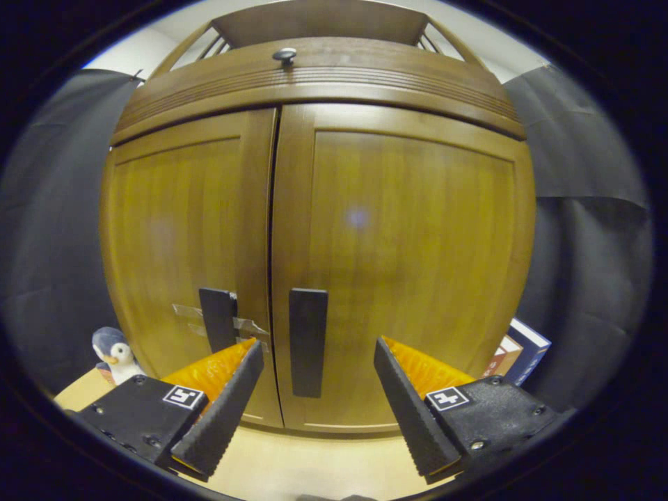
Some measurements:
how far the spot at pixel x=378, y=409 from the spot at pixel x=407, y=218
A. 0.610 m
B. 0.296 m
Answer: B
Report the depth value at the spot at pixel x=268, y=274.
A. 0.100 m
B. 0.142 m
C. 0.202 m
D. 0.287 m
Answer: C
From this vantage point, how far off is the spot at pixel x=187, y=170?
A. 0.178 m
B. 0.083 m
Answer: A
Which sits further from the lens, the spot at pixel x=306, y=367 or the spot at pixel x=378, y=409?
A. the spot at pixel x=378, y=409
B. the spot at pixel x=306, y=367
Answer: A
